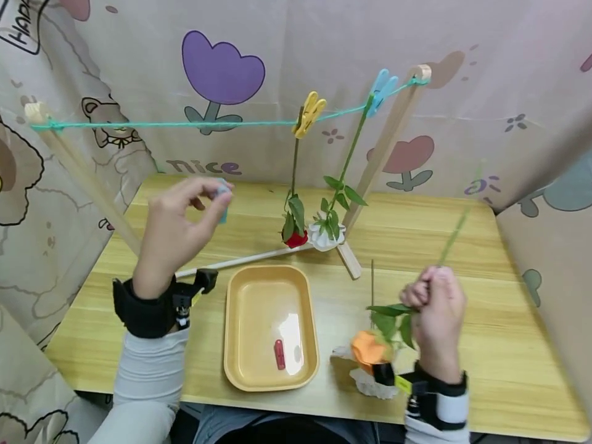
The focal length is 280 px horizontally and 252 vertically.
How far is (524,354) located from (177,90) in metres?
0.879

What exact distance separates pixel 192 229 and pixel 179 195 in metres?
0.038

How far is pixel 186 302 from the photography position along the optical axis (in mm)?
299

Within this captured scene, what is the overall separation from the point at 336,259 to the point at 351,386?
281 mm

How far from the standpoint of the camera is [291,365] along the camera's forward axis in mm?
523

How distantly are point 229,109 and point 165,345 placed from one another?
48.4cm

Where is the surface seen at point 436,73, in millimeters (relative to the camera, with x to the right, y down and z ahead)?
(239, -280, 493)

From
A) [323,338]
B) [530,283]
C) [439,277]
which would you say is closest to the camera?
[439,277]

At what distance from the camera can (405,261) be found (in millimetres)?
685

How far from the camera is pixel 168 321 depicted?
0.296 m

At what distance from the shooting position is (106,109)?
22.46 inches

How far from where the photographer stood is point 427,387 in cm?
33.7

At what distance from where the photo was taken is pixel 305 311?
0.577 metres

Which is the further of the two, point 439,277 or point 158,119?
point 158,119

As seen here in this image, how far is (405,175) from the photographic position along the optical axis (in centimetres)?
75.3

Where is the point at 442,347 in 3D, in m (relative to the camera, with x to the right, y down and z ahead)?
(0.171, 0.162, 0.337)

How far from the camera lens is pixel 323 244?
0.575 meters

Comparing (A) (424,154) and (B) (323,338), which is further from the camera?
(A) (424,154)

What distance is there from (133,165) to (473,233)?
92.2cm

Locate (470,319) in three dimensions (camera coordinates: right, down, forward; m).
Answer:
(0.366, 0.227, 0.610)

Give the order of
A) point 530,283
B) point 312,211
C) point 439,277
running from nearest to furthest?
point 439,277
point 530,283
point 312,211

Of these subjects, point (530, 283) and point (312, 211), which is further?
point (312, 211)

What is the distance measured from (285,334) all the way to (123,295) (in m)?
0.350
